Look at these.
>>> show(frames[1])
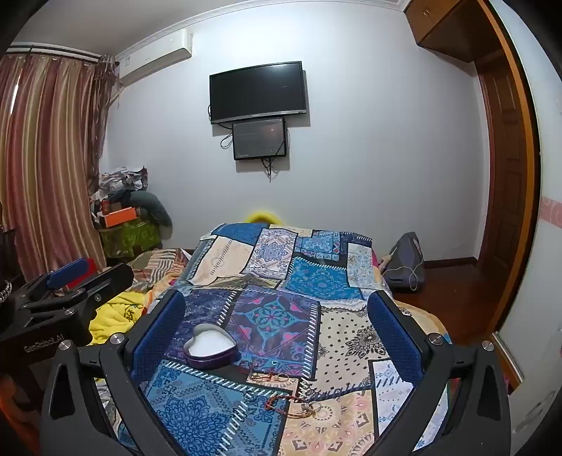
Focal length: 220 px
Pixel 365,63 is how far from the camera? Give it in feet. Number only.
4.0

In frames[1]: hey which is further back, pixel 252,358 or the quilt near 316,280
quilt near 316,280

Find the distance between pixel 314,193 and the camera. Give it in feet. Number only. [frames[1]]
5.3

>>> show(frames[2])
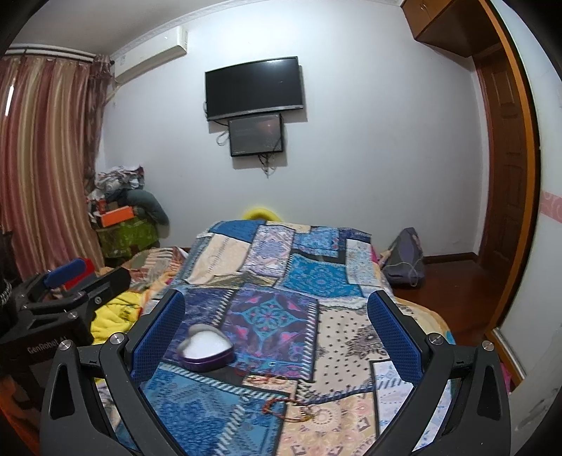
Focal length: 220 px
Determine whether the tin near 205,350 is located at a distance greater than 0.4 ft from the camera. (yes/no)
Yes

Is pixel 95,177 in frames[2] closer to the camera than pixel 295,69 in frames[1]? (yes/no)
No

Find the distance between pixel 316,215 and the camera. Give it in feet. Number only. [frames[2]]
5.5

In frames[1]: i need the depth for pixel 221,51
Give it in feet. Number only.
4.4

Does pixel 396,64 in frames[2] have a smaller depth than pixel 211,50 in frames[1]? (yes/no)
Yes

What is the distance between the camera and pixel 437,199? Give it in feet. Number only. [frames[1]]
4.7

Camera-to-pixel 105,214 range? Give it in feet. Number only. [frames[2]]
4.3

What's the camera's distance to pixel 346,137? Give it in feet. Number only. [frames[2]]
4.7

